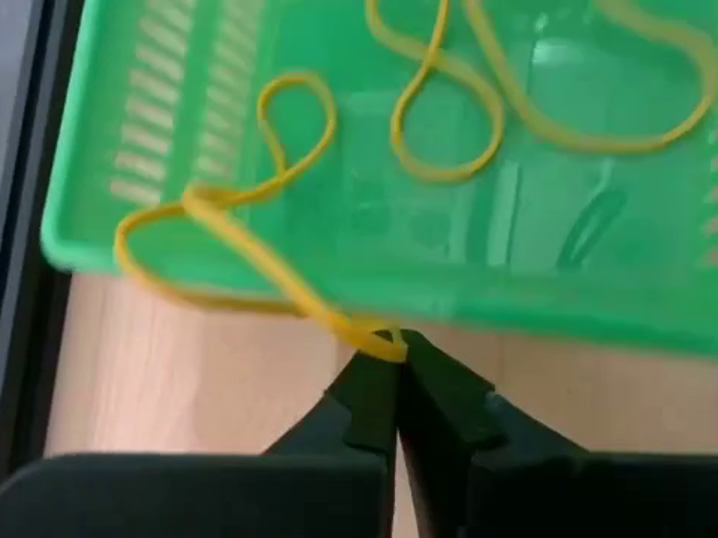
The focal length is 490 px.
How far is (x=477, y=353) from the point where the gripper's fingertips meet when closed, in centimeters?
2.6

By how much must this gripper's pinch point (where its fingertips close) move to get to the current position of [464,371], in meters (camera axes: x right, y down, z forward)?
(0.008, -0.003, -0.028)

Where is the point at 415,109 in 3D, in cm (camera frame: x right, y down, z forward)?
(1.6, -4.5, 13.7)

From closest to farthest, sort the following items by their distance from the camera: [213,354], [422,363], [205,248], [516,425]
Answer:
[516,425] → [422,363] → [205,248] → [213,354]

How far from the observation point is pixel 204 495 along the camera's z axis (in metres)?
0.035

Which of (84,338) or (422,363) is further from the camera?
(84,338)

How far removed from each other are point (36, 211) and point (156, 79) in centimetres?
8.2

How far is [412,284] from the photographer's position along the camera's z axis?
76 millimetres

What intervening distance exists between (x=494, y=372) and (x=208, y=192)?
3.57 inches

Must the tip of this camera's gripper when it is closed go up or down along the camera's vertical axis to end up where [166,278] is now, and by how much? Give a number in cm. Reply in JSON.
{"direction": "up", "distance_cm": 1.8}

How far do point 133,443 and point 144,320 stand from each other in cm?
4.1

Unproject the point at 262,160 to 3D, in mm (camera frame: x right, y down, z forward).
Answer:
(-30, -33, 150)

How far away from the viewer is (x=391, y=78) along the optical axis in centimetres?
14.0

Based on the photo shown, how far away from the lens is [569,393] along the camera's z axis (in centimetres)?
11.6

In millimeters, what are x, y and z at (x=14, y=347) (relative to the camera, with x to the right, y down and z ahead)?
(-119, 27, 165)

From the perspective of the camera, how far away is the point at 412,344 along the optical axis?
95 mm

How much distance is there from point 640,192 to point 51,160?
187 mm

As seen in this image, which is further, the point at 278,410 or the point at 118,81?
the point at 278,410

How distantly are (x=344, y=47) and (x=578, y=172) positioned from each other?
7.7 centimetres

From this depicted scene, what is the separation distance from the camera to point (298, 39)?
150 mm

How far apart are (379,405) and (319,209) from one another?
0.276ft

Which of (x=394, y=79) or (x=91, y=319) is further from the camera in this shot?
(x=91, y=319)

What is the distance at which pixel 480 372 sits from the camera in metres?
0.124

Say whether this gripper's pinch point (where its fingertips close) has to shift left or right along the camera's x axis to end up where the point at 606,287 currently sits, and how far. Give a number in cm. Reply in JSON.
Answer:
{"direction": "right", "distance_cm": 4.8}

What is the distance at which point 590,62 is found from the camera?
121 mm

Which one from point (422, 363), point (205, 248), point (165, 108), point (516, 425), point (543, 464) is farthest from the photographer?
point (165, 108)

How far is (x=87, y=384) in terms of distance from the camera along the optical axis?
6.69 inches
